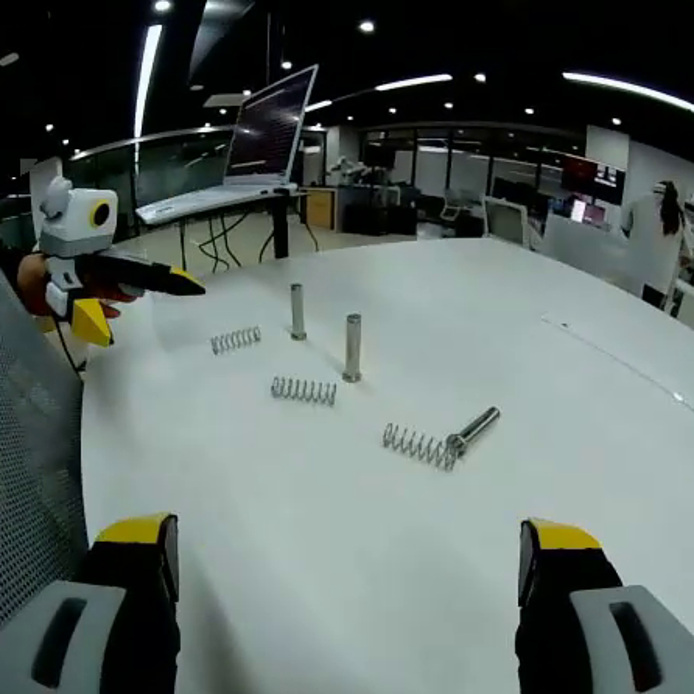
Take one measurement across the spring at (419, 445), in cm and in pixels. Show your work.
Actual span ≈ 5.5 cm
Edge pixels: (385, 432), (455, 459)
Span in pixels = √((455 − 385)² + (459 − 432)²) = 75 px
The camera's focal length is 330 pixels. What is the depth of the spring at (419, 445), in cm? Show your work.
Depth = focal length × actual span / span in pixels = 330 × 5.5 / 75 = 24.2 cm
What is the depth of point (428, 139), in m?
4.778
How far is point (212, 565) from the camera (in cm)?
14.9
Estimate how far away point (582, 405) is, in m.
0.273
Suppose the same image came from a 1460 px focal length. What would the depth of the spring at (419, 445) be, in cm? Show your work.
Depth = focal length × actual span / span in pixels = 1460 × 5.5 / 75 = 107.1 cm
